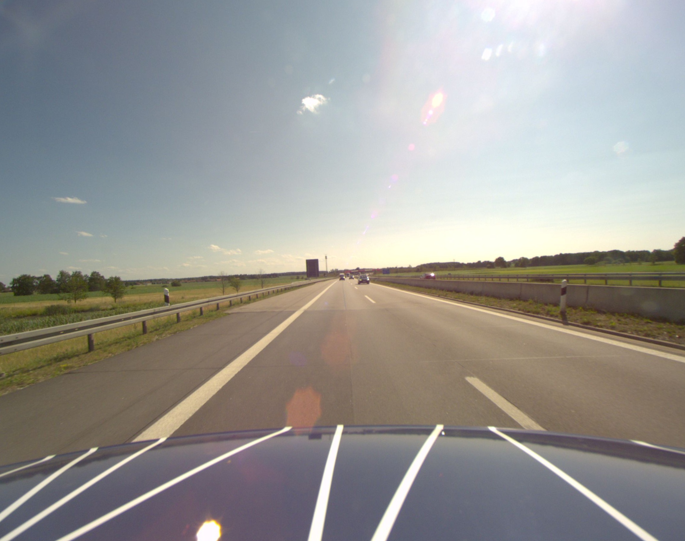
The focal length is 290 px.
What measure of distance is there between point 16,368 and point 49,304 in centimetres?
7039

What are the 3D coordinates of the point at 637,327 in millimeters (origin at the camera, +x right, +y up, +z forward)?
(7231, -1401, 7236)

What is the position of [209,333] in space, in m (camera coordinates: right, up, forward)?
(-4.04, -1.92, 8.86)

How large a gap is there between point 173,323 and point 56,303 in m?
68.3

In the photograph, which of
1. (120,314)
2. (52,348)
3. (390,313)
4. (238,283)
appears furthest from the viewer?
(238,283)

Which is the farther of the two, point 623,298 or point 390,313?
point 390,313

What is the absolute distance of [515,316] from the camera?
10.8 m

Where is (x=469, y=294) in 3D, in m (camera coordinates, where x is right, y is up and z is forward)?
(7.56, -1.47, 17.63)

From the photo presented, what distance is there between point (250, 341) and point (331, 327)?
272 cm

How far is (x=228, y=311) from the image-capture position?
48.1ft

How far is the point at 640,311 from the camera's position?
7.71 metres

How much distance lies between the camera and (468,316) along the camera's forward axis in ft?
36.0

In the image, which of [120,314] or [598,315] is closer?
[598,315]

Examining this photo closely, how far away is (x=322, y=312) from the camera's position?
44.1ft

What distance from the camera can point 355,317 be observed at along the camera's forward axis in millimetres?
11387

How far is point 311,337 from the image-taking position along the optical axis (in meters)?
7.88

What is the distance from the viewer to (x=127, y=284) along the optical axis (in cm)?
7887

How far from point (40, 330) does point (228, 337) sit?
25978 mm

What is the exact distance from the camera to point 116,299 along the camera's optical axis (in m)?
77.0

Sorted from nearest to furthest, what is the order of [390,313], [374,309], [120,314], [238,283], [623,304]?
[623,304], [390,313], [374,309], [120,314], [238,283]

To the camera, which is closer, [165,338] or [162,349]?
[162,349]

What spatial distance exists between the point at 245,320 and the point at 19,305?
77908mm

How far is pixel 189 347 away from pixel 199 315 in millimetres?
7074
